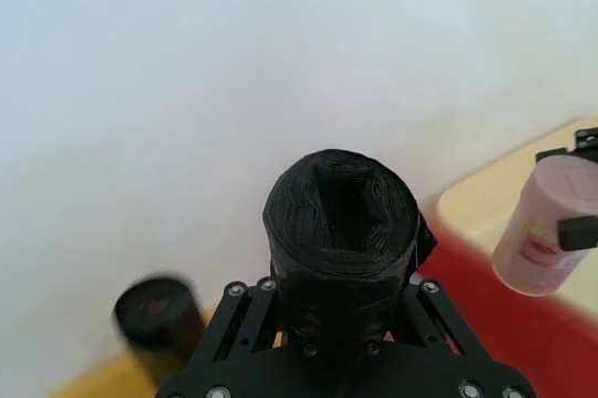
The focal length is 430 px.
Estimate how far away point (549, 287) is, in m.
0.25
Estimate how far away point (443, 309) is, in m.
0.14
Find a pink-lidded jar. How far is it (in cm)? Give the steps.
Position in the image: (565, 188)
Endpoints: (503, 281), (597, 164)
Size in the image = √((597 − 503)² + (281 − 164)²) = 150 px
Actual size ≈ 8.3 cm
Depth = focal length × actual size ÷ size in the image = 430 × 8.3 ÷ 150 = 23.8 cm
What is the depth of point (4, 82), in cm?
22.1
